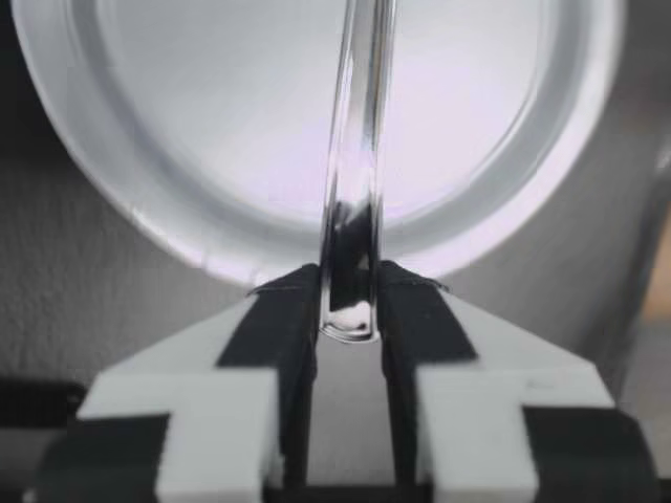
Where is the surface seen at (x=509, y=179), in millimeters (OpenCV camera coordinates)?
(73, -33, 321)

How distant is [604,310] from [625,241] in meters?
0.039

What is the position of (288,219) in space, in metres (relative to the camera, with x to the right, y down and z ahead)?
(-0.030, -0.013, 0.298)

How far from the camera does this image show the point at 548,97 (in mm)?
320

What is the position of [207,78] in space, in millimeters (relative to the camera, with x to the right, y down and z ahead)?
(-61, -69, 273)

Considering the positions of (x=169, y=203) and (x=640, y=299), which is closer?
(x=169, y=203)

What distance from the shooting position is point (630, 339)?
1.224 ft

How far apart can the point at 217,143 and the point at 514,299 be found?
6.62 inches

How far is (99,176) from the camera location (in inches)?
10.54

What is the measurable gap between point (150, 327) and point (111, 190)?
0.203ft

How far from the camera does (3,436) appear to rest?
26.2 cm

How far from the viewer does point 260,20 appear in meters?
0.274

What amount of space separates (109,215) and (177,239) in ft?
0.095

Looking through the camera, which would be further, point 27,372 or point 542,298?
point 542,298

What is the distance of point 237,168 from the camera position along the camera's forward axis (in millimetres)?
285

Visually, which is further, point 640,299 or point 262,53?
point 640,299

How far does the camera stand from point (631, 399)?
0.385 m

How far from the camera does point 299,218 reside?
0.983 feet

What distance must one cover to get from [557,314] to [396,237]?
0.343 ft

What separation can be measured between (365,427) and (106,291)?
142 millimetres

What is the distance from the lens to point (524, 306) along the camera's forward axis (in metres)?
0.346
